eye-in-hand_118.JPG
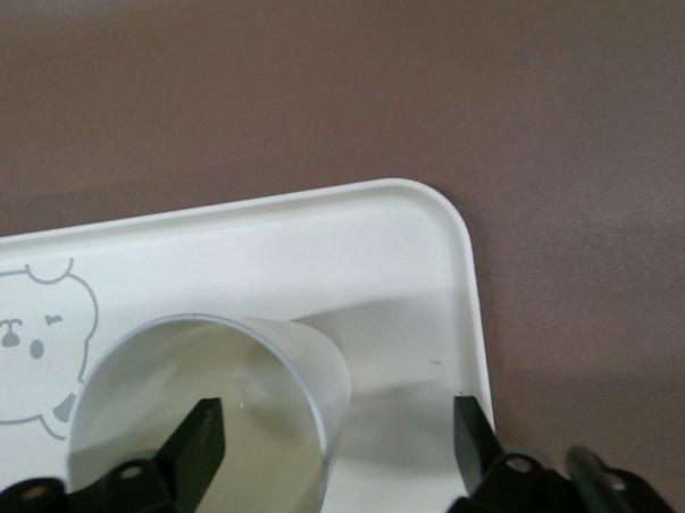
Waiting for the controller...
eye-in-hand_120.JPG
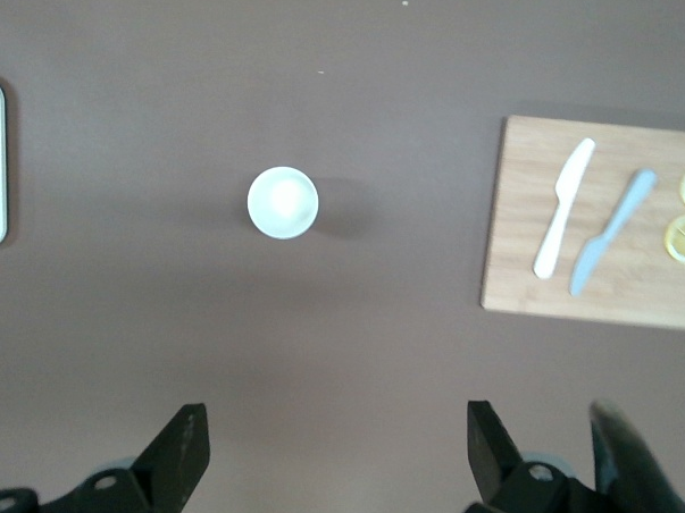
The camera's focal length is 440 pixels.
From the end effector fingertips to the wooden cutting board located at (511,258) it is 43 centimetres.
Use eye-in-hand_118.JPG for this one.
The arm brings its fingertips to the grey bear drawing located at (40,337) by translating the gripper 16 centimetres to the left, 1 centimetre up and 6 centimetres forward.
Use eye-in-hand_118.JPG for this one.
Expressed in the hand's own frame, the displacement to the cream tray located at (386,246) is 2 centimetres to the right, 6 centimetres up and 4 centimetres forward.
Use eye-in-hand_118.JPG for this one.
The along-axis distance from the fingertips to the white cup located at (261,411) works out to 3 centimetres.
